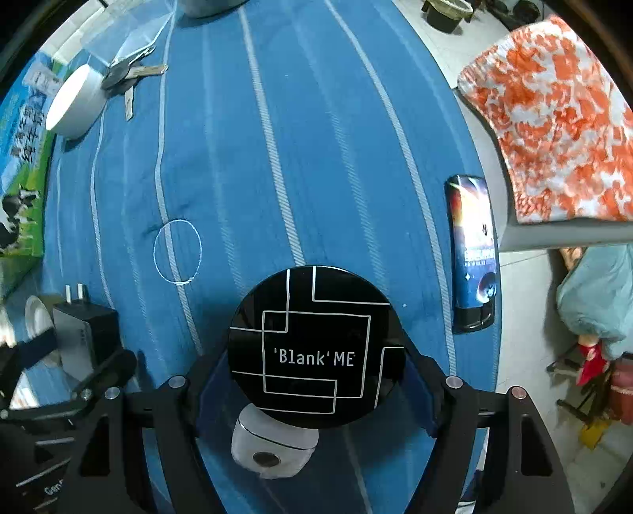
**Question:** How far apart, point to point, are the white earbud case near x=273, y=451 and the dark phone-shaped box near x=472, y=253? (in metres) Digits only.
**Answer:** 0.135

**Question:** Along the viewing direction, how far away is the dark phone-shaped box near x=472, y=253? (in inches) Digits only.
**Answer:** 4.0

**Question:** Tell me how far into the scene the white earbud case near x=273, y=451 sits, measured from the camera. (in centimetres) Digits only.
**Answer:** 8.9

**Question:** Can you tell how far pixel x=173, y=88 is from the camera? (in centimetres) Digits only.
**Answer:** 10.9

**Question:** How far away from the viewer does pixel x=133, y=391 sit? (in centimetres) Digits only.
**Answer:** 12.1

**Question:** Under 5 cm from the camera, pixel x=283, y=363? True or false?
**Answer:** False.

